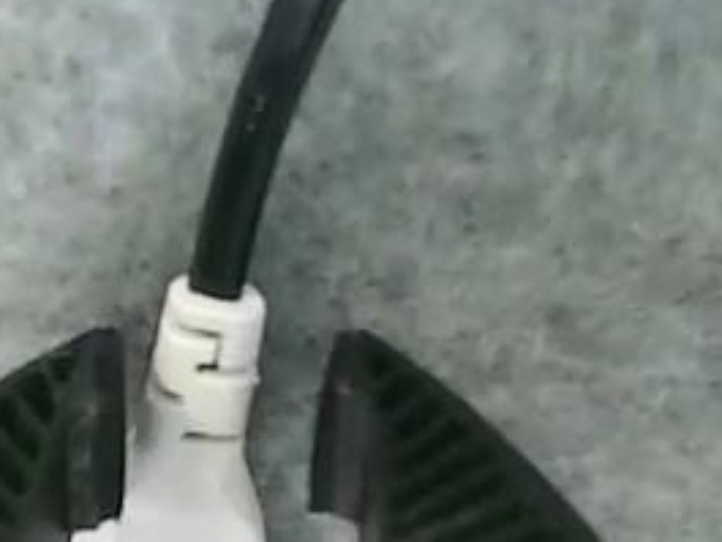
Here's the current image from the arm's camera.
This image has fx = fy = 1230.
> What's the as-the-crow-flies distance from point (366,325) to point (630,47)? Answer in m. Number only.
0.037
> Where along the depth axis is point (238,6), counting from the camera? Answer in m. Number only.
0.111
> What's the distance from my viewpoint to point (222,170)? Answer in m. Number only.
0.114
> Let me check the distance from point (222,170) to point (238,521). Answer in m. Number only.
0.036
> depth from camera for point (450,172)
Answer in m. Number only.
0.122
